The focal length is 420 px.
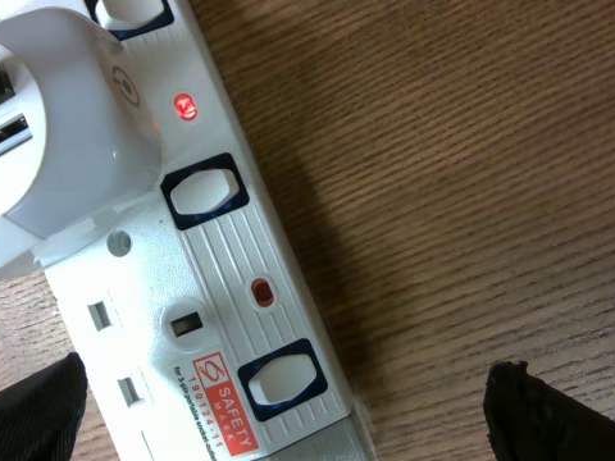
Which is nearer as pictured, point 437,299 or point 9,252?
point 9,252

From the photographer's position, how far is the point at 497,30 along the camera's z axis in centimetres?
11.9

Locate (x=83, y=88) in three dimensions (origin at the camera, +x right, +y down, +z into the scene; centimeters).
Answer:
(-4.3, -2.7, 7.7)

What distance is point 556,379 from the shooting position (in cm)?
12.1

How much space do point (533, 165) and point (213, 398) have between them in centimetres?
10.9

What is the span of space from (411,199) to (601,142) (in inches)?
2.07

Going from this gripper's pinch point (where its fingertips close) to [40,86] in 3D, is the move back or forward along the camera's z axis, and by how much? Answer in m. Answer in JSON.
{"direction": "back", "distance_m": 0.019}

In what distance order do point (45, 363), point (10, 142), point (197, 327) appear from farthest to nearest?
point (45, 363) > point (197, 327) > point (10, 142)

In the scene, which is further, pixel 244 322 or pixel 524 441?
pixel 244 322

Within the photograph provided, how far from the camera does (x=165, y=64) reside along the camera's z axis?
0.110 m

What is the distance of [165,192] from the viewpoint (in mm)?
108

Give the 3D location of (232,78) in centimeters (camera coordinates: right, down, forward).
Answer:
(-2.4, -4.8, 12.9)

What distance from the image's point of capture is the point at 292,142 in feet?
0.419

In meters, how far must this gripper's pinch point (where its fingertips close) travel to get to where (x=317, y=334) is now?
0.019

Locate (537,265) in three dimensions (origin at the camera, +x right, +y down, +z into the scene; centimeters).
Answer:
(6.5, 1.0, 12.1)

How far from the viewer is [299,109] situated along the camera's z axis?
127 mm

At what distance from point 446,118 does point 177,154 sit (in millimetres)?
77

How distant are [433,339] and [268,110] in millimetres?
85

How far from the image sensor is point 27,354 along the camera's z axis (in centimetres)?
14.3

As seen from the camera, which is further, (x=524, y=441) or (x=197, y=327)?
(x=197, y=327)

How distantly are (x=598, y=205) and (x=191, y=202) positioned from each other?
11.1 centimetres

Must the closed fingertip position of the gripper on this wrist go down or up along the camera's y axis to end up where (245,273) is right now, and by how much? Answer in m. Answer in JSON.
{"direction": "up", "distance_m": 0.023}

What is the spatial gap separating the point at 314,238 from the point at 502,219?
0.054 m

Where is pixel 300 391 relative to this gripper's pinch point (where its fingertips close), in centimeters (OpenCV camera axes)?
(0.3, 0.8, 1.4)

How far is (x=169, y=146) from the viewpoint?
0.108 metres

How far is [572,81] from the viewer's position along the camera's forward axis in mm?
117

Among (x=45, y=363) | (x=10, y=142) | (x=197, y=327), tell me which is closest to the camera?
(x=10, y=142)
